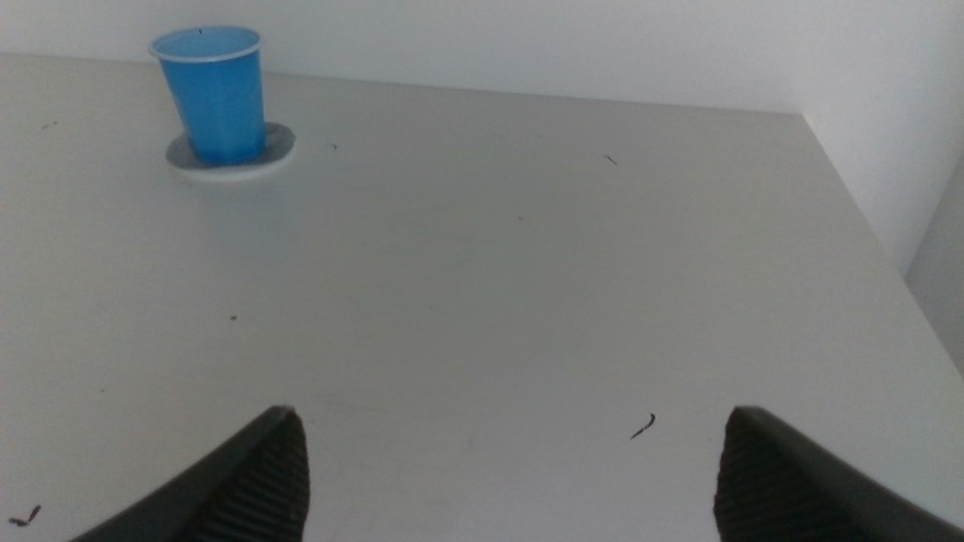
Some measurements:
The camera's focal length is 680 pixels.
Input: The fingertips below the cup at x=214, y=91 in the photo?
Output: yes
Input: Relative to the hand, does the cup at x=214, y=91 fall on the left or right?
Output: left
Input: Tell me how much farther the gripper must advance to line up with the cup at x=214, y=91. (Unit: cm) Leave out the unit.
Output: 36.0
